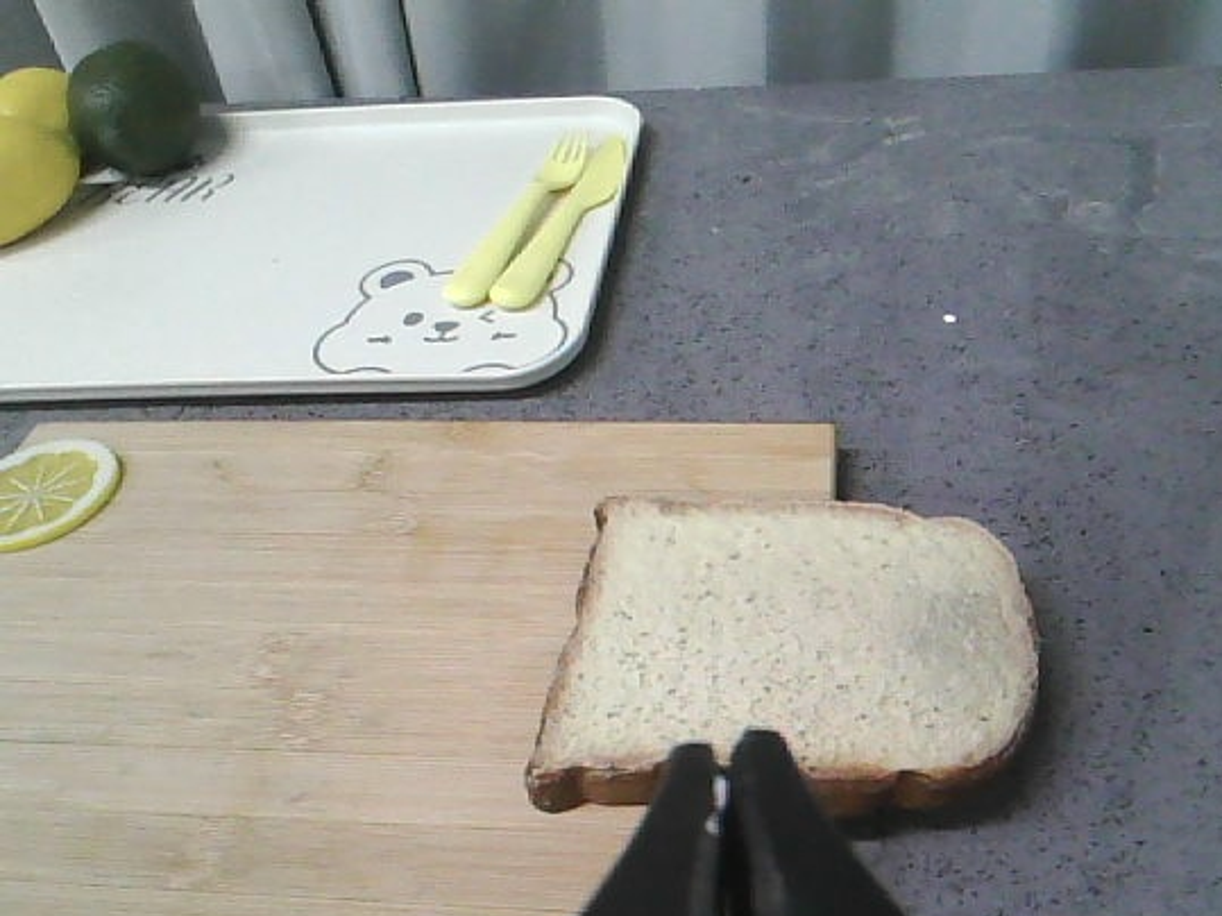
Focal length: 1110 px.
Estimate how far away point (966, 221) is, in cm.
54.6
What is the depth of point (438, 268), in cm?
54.6
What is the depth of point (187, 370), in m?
0.499
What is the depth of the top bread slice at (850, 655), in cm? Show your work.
Physical size ≈ 13.6 cm
Opposite edges: (564, 653), (1035, 657)
Size in pixels = √((1035 − 564)² + (657 − 653)²) = 471 px
Distance = focal length × physical size / size in pixels = 1110 × 13.6 / 471 = 32.1 cm
